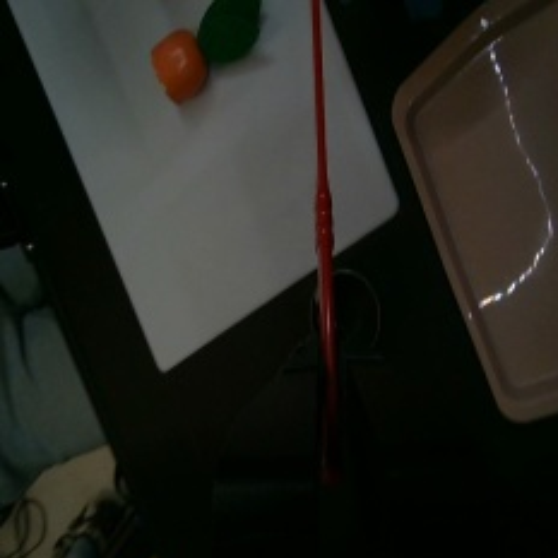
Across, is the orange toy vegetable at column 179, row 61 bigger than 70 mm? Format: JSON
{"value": false}
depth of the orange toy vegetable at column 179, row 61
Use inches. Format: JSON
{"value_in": 12.3}
